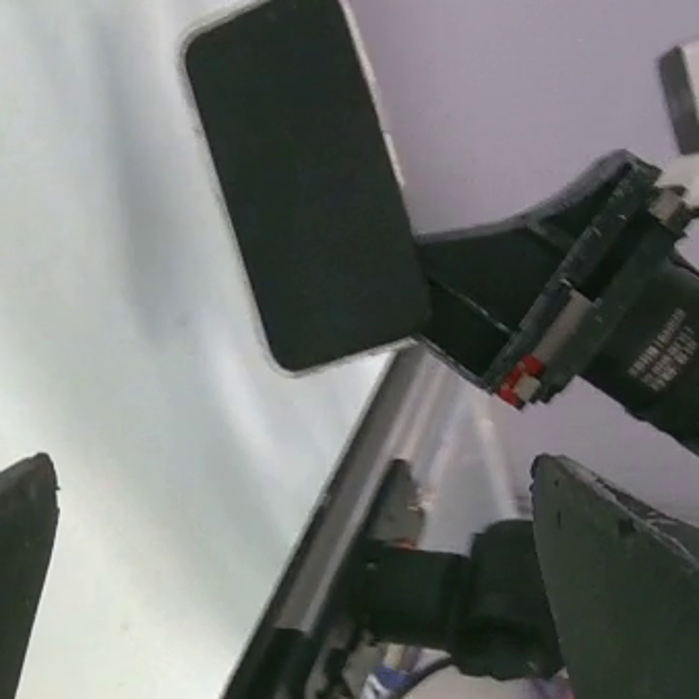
> how far in front of the tool tip is the phone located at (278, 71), along the approach
No need to be exact. Don't use digits.
Twenty-one centimetres
